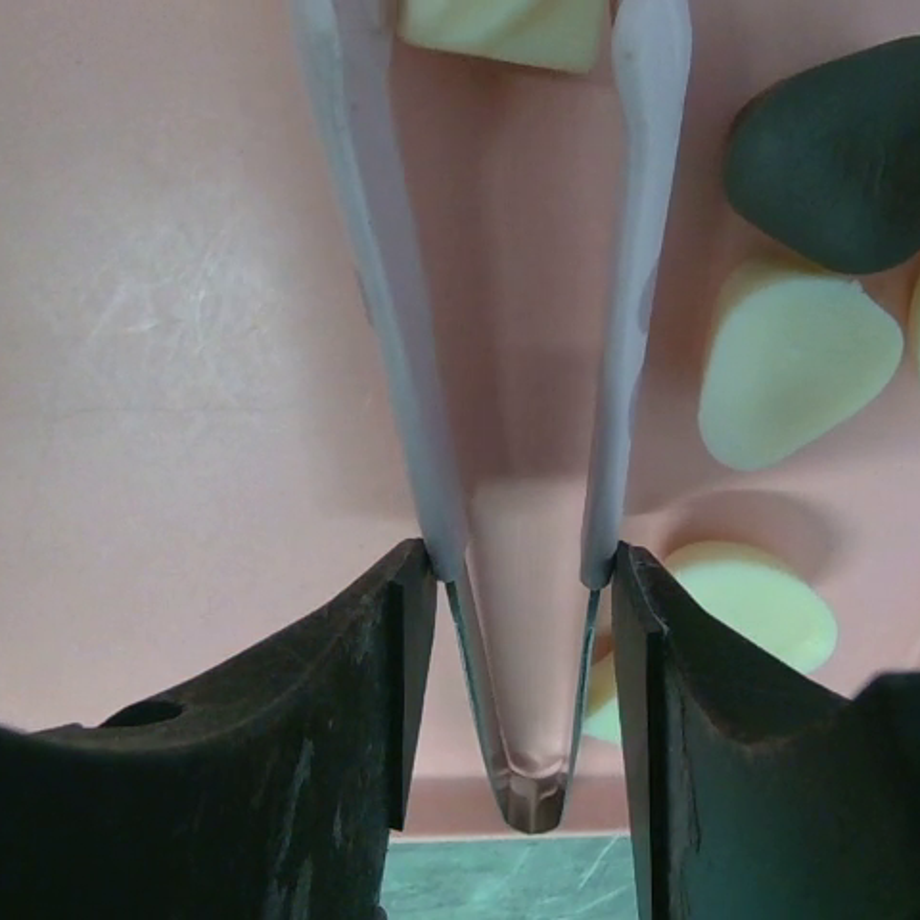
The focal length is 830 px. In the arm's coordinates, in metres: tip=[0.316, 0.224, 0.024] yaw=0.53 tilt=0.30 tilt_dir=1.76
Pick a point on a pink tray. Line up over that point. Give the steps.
Pink tray: pixel (60, 359)
Going straight down, the gripper lands at: (521, 518)
Offset right in the image ≈ -0.072 m
Offset up in the image ≈ 0.040 m
Image right, in the arm's axes = (cos(yaw), sin(yaw)) = (cos(0.53), sin(0.53)) = (0.863, 0.506)
Image up, in the arm's axes = (-sin(yaw), cos(yaw)) = (-0.506, 0.863)
Move = offset right × image right + offset up × image up = -0.072 × (0.863, 0.506) + 0.040 × (-0.506, 0.863) = (-0.082, -0.002) m
Goal = tip + move = (0.316, 0.224) + (-0.082, -0.002) = (0.234, 0.222) m
Distance to move = √((-0.082)² + (-0.002)²) = 0.082 m
Lined up already (within 0.02 m)? 0.082 ≥ 0.02, so no
